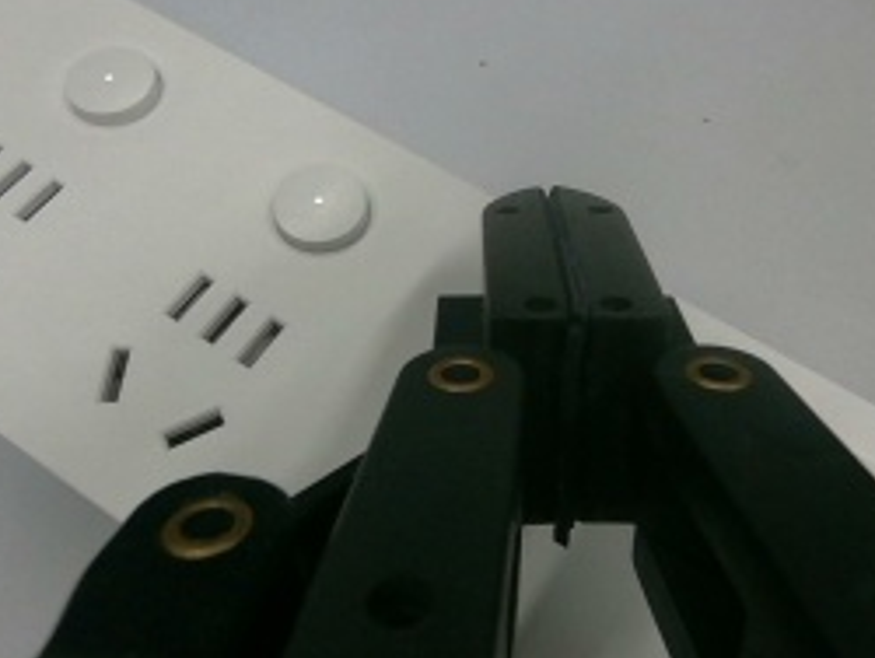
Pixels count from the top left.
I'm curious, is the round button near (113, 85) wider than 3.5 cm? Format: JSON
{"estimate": false}
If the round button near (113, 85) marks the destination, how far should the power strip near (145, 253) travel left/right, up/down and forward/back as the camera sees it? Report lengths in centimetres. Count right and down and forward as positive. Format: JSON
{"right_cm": -1.0, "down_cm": -2.8, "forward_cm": 1.1}
